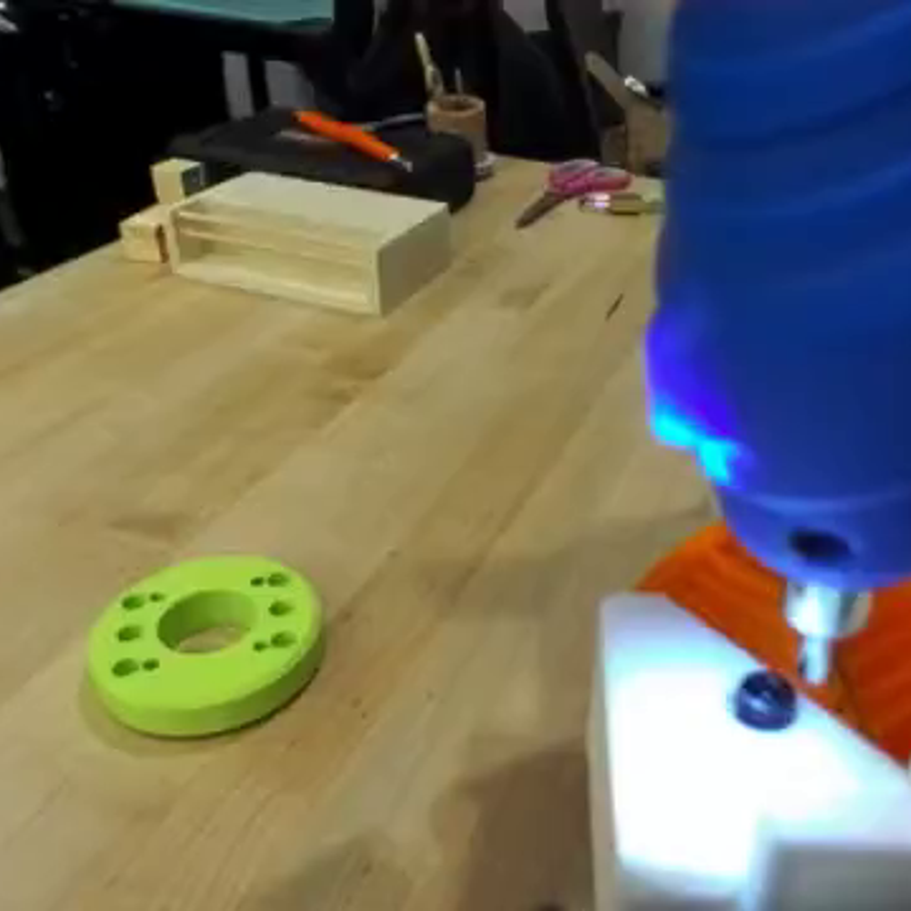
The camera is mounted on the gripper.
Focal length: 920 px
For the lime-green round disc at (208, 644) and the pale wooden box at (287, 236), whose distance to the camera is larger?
pale wooden box
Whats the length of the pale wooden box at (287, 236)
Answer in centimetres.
21.2
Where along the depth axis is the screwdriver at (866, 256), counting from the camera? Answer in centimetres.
9.8
